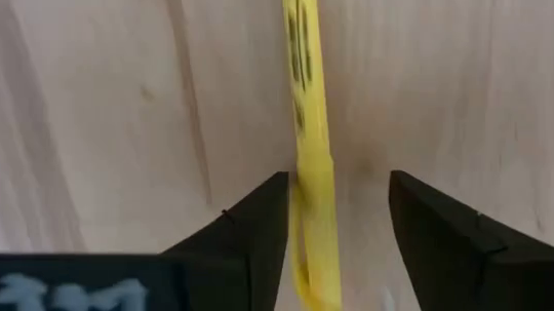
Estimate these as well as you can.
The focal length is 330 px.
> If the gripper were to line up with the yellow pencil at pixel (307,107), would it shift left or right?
Left
